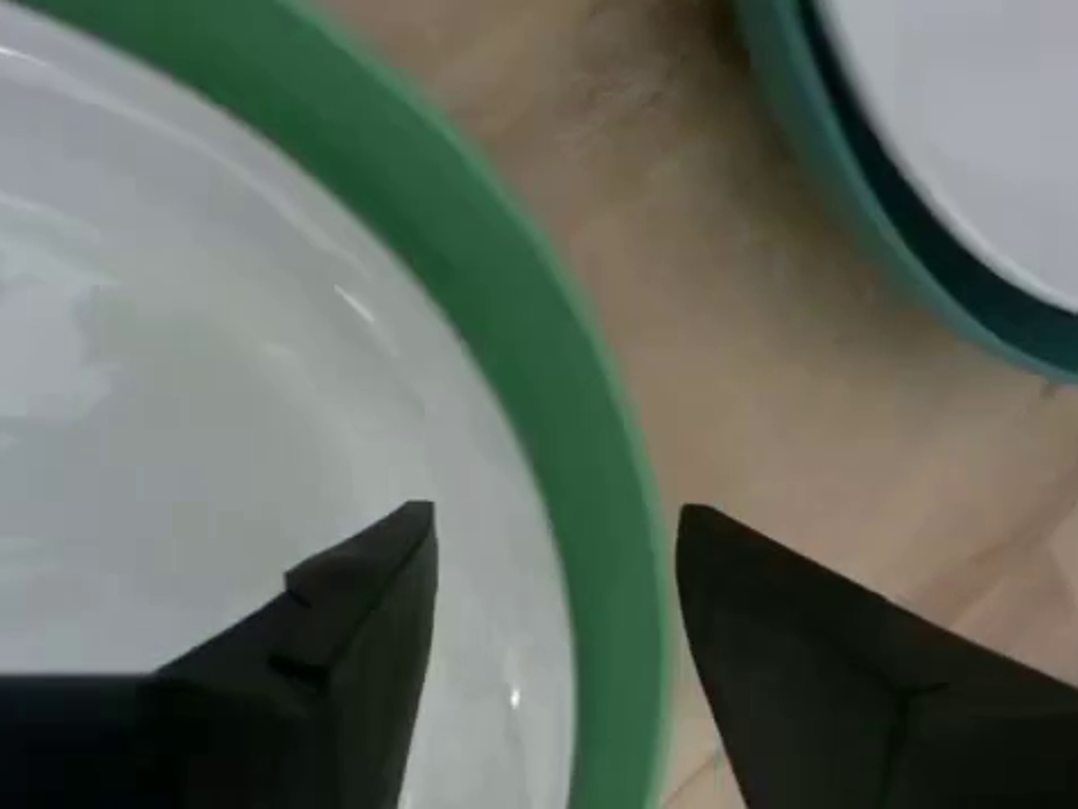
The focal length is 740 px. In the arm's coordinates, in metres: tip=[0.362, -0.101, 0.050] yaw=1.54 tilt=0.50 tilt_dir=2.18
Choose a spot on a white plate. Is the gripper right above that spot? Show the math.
White plate: pixel (1020, 87)
Where the gripper would land: (439, 495)
Error right in the picture ≈ 0.145 m
Error up in the picture ≈ 0.094 m
Picture right, in the arm's axes = (cos(yaw), sin(yaw)) = (cos(1.54), sin(1.54)) = (0.031, 1.000)
Picture up, in the arm's axes = (-sin(yaw), cos(yaw)) = (-1.000, 0.031)
Move = error right × picture right + error up × picture up = 0.145 × (0.031, 1.000) + 0.094 × (-1.000, 0.031) = (-0.090, 0.148) m
Goal = tip + move = (0.362, -0.101) + (-0.090, 0.148) = (0.272, 0.047) m
Length of the move = √((-0.090)² + 0.148²) = 0.173 m
Lined up (within 0.02 m)? 0.173 ≥ 0.02, so no
